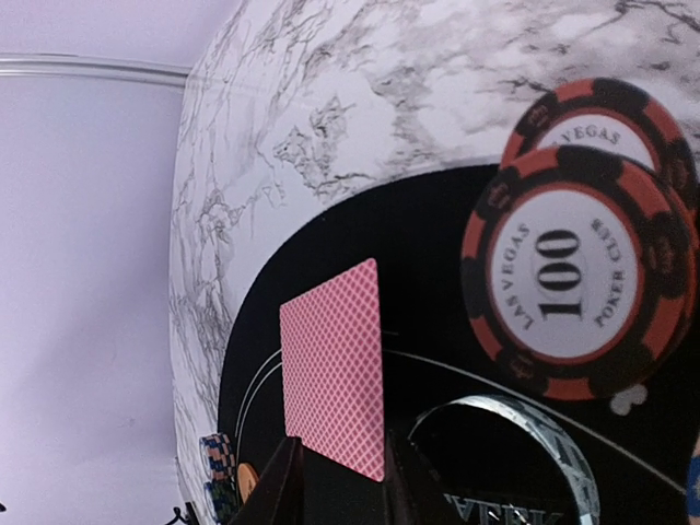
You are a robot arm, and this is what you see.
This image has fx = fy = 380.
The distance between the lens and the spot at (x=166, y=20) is 37 centimetres.
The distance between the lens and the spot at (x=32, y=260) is 47 centimetres.
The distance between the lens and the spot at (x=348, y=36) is 14 centimetres.
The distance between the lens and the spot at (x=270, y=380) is 19 centimetres.
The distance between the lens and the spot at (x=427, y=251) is 10 centimetres.
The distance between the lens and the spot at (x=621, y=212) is 4 centimetres.
